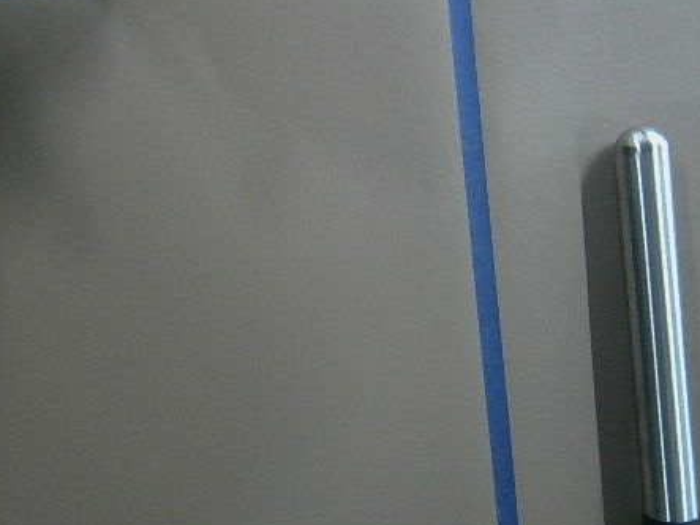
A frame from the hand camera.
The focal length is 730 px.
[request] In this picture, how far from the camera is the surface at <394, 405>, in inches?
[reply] 13.6 inches
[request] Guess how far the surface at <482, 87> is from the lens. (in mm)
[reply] 324 millimetres
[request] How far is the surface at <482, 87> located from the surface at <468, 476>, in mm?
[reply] 180 millimetres
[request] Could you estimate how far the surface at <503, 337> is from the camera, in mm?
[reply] 338 millimetres
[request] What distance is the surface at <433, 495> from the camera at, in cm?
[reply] 34.9 centimetres
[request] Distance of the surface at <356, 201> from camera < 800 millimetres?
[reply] Yes
